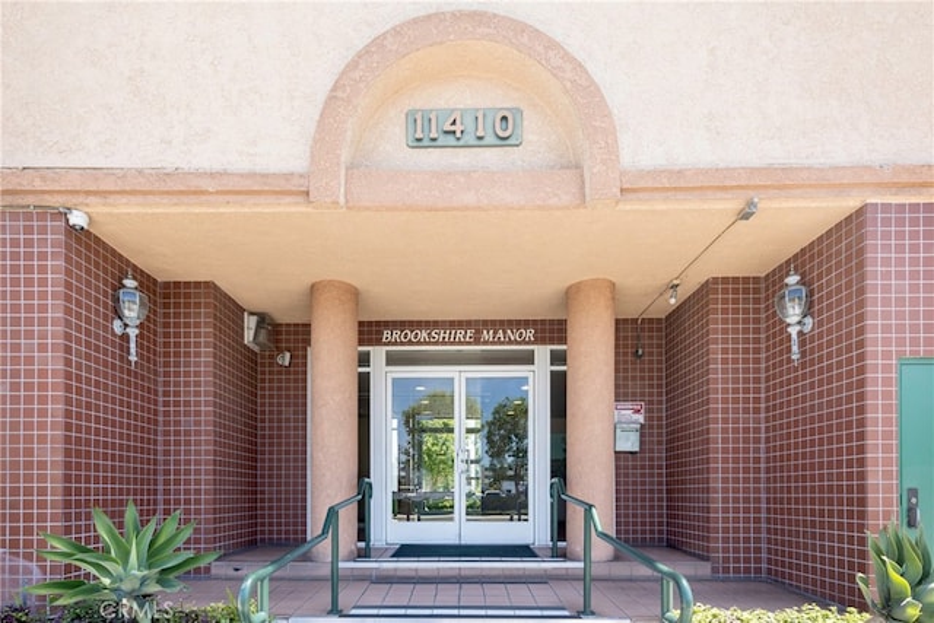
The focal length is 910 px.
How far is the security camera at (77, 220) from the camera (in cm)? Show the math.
Edge pixels: (65, 218), (90, 218)
Actual size ≈ 18.9 cm
Size in pixels = 90 - 65 = 25 px
Depth = focal length × actual size / size in pixels = 910 × 18.9 / 25 = 688.0 cm
